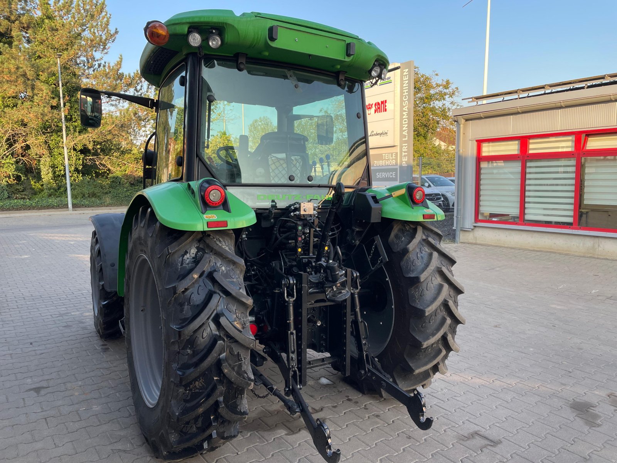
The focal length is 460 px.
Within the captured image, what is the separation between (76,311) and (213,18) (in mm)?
4870

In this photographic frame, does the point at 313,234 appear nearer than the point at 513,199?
Yes

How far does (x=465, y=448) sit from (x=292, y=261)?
5.37ft

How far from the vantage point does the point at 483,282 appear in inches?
309

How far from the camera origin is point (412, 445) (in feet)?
9.73

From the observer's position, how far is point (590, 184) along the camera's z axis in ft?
31.2

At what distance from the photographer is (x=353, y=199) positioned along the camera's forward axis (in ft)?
10.9

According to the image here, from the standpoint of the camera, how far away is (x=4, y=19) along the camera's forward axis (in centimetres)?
2648

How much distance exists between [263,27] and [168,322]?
1.87 meters

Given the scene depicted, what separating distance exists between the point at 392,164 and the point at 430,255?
7153 millimetres

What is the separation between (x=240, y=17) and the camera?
9.31ft

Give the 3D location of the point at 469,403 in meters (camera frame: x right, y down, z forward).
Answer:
(1.25, 1.34, 3.57)

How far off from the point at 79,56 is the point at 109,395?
28.6m

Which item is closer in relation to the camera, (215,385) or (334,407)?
(215,385)

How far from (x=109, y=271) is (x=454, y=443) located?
130 inches

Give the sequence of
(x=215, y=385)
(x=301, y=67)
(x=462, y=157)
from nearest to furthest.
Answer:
1. (x=215, y=385)
2. (x=301, y=67)
3. (x=462, y=157)

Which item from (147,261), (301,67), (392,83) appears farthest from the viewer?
(392,83)

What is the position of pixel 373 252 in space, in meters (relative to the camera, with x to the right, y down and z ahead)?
(0.49, 0.16, 3.47)

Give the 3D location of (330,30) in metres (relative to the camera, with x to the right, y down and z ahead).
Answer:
(0.15, -1.38, 3.16)

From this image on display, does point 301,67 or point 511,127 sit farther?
point 511,127

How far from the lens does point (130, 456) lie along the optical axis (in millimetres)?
2820

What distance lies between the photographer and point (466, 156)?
11.6 meters

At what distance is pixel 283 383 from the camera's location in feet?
12.5
